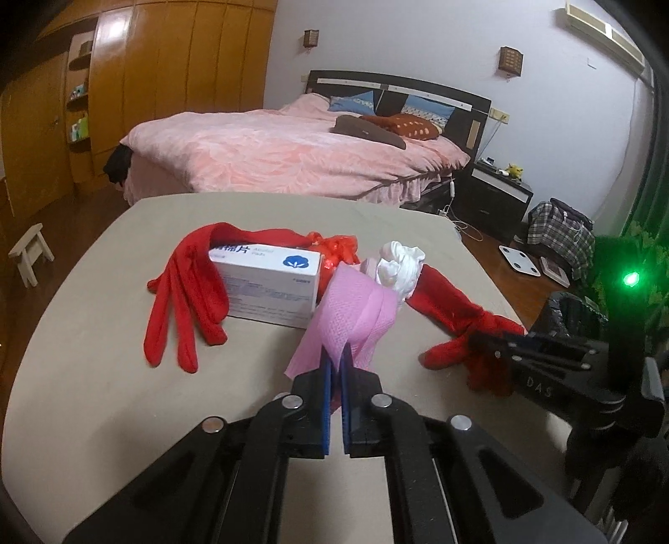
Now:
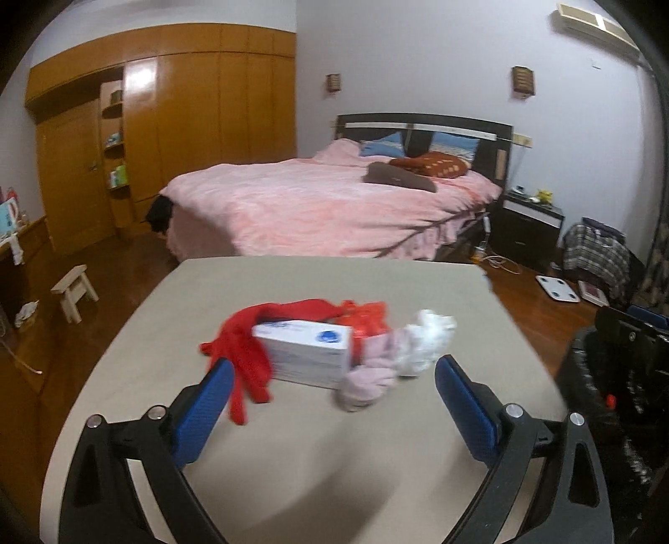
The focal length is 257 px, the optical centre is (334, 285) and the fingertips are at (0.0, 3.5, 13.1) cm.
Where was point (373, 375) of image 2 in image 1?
[347, 299]
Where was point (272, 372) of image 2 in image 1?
[229, 307]
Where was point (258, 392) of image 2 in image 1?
[211, 332]
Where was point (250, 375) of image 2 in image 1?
[201, 310]
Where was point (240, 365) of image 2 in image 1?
[190, 297]
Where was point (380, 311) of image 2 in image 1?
[350, 244]
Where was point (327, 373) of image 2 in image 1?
[292, 307]
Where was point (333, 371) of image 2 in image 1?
[300, 305]
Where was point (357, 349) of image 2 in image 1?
[325, 281]
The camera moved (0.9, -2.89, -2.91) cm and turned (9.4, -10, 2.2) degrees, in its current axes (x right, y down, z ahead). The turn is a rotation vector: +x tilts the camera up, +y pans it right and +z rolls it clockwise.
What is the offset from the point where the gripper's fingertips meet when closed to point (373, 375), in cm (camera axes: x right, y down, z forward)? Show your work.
Match in image 1: (347, 299)
Lens distortion: too large to triangulate
Estimated depth ≈ 20.2 cm
Right of the camera ≈ 3.2 cm
Down from the camera ≈ 7.4 cm
Offset = (right, down, depth) − fingertips = (3.2, 7.4, 20.2) − (0.0, 3.5, 13.1) = (3.2, 3.9, 7.1) cm
Would closing now pinch that exact spot? no
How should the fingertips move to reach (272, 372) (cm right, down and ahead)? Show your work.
Match in image 1: (229, 307)
Lens distortion: too large to triangulate
Estimated depth ≈ 21.6 cm
Right of the camera ≈ -5.5 cm
Down from the camera ≈ 7.8 cm
Offset = (right, down, depth) − fingertips = (-5.5, 7.8, 21.6) − (0.0, 3.5, 13.1) = (-5.5, 4.3, 8.5) cm
Would closing now pinch that exact spot? no
